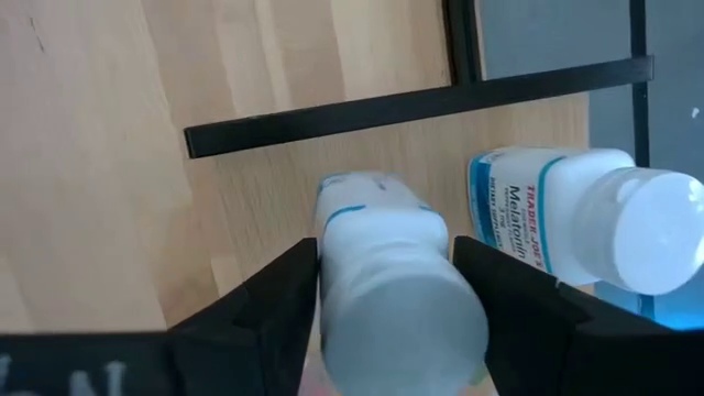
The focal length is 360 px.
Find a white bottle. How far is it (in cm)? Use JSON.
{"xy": [590, 216], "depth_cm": 11.3}
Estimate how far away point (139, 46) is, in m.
0.27
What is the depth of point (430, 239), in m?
0.09
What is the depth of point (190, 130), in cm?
12.1
